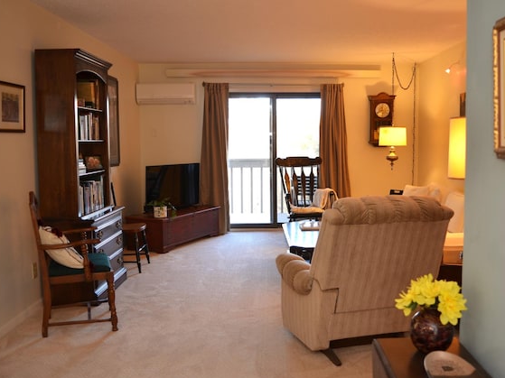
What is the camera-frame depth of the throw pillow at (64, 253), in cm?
392.2
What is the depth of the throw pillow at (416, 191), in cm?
627.7
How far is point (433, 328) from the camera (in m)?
2.031
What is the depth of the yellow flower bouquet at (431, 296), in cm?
202.3
